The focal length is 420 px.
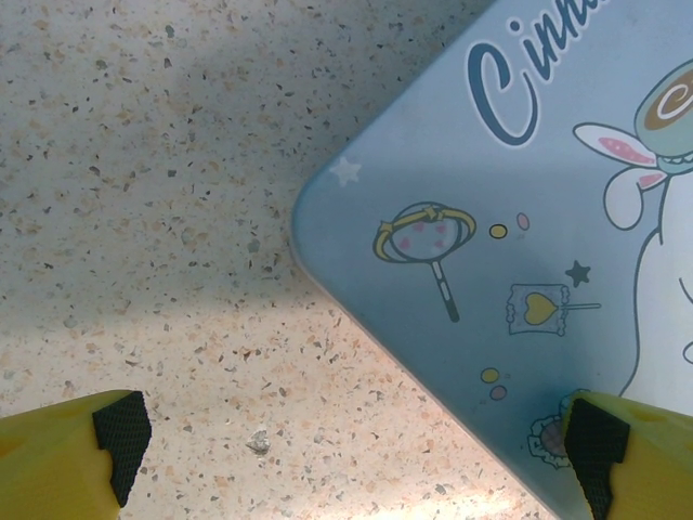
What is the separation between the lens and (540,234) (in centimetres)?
9.3

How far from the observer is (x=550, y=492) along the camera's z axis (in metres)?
0.096

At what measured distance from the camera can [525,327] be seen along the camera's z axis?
9.3 cm

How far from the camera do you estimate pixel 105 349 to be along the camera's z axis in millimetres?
145

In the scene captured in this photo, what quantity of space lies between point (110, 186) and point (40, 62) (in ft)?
0.161

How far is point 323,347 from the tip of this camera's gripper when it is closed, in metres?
0.065

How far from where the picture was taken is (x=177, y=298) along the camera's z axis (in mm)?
150

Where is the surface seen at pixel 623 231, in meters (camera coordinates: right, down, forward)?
(0.063, -0.006, 0.095)

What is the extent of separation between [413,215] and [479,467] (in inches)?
4.96

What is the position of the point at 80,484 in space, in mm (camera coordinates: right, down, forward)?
(-47, 40, 73)

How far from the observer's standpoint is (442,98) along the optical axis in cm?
9.0

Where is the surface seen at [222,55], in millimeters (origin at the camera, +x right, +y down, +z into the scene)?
(-46, -76, 156)

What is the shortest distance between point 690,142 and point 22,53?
20.3 cm

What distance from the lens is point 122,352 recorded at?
5.75 inches

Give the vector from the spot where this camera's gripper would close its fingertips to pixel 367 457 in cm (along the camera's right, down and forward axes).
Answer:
(0.7, 4.1, 6.6)

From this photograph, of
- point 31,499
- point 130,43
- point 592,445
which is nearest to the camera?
point 31,499

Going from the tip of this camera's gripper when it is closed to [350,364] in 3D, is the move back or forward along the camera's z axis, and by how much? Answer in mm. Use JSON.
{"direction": "forward", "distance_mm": 66}

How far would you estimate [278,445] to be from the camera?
0.504ft

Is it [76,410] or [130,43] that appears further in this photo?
[130,43]

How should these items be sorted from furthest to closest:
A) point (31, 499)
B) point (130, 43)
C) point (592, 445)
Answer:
point (130, 43), point (592, 445), point (31, 499)

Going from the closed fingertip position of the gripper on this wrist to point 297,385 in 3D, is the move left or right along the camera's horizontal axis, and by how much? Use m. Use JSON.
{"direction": "left", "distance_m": 0.019}

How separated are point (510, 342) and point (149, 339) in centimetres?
11.9

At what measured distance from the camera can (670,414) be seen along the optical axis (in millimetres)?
77

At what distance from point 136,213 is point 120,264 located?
0.062ft

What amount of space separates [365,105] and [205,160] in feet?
0.212

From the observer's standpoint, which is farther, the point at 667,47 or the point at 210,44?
the point at 210,44

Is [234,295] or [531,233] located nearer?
[531,233]
